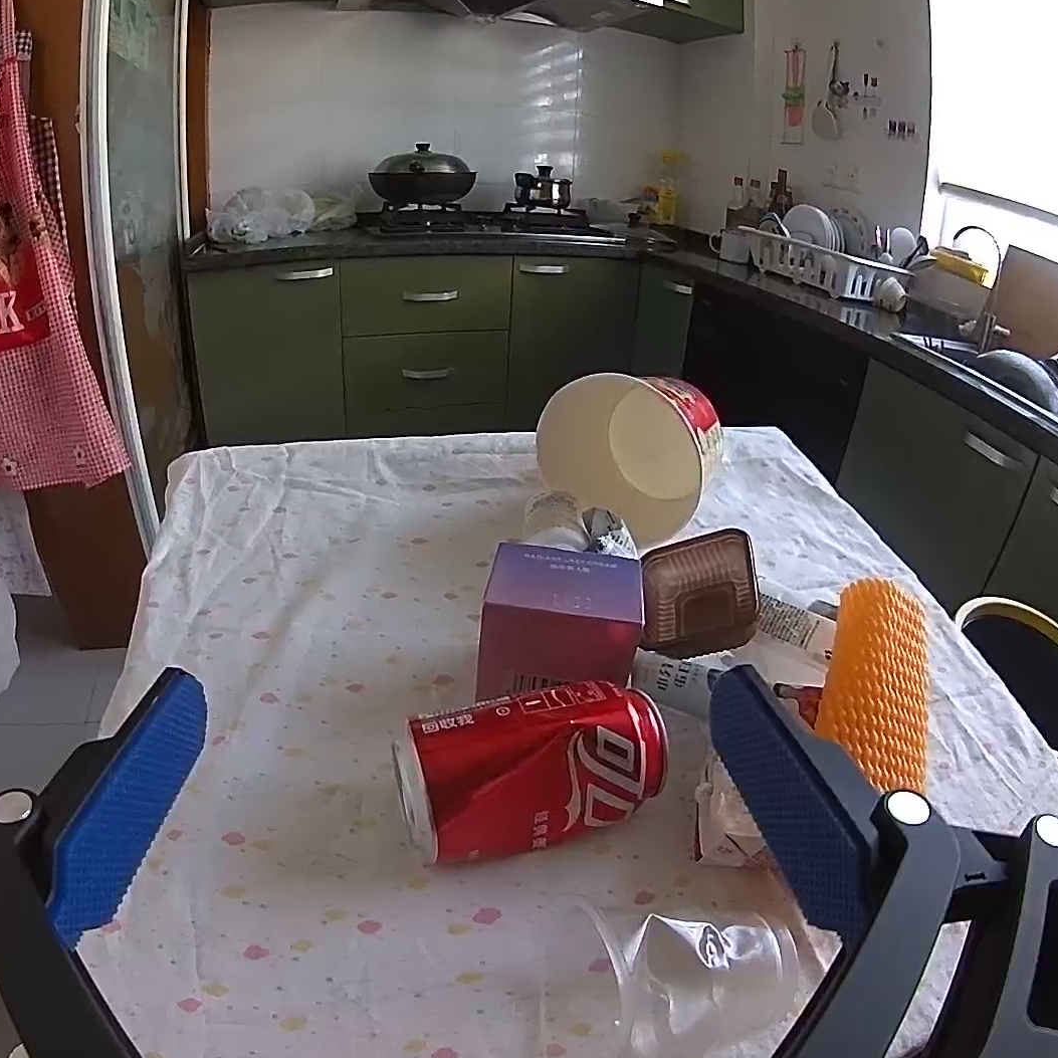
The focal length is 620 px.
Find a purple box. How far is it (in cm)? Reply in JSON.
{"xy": [563, 617], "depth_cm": 28.5}
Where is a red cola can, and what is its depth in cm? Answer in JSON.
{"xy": [523, 772], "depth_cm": 23.1}
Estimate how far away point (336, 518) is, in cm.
49.0
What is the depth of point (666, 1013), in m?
0.177
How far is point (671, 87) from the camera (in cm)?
188.5
